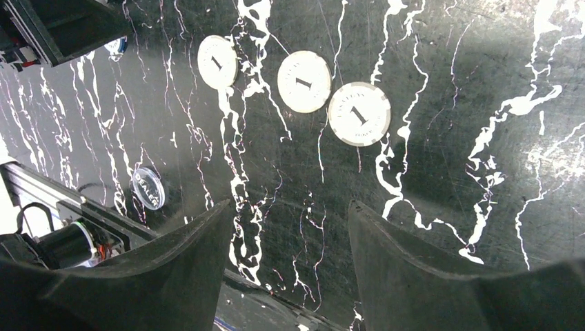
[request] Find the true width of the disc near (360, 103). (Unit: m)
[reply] 0.038
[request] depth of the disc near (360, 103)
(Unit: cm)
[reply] 18.1
